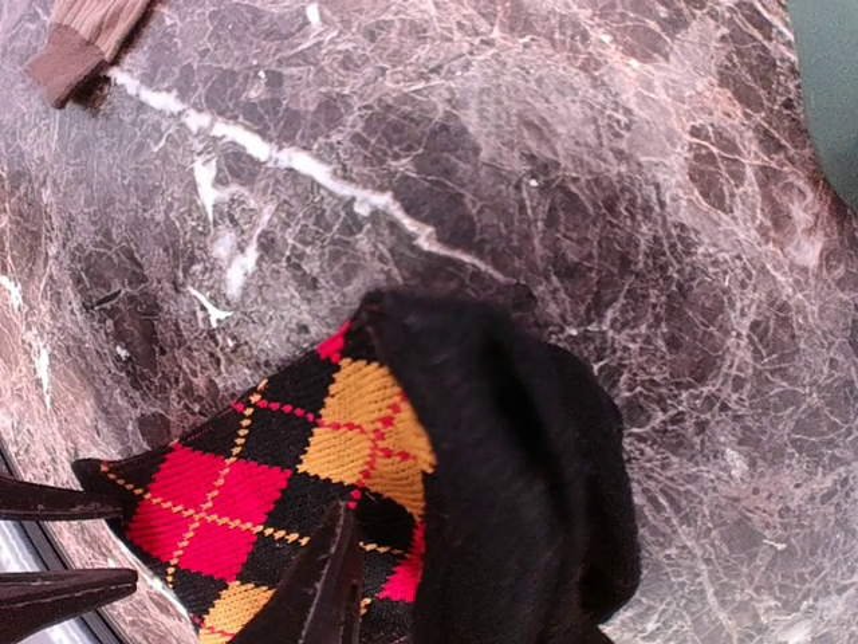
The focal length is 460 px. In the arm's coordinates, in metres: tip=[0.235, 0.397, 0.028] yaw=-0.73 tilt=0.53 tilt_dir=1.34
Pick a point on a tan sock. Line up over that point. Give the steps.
Tan sock: at (87, 34)
Spot straight below the gripper: (418, 554)
Offset right in the picture: about -0.132 m
Offset up in the picture: about 0.165 m
Picture right, in the arm's axes = (cos(yaw), sin(yaw)) = (cos(-0.73), sin(-0.73)) = (0.745, -0.667)
Picture up, in the arm's axes = (-sin(yaw), cos(yaw)) = (0.667, 0.745)
Move = offset right * picture right + offset up * picture up = -0.132 * (0.745, -0.667) + 0.165 * (0.667, 0.745) = (0.012, 0.211) m
New position = tip + move = (0.235, 0.397) + (0.012, 0.211) = (0.247, 0.608) m
Distance to move = sqrt(0.012^2 + 0.211^2) = 0.211 m
Lined up before the move (within 0.02 m)? 0.211 >= 0.02, so no
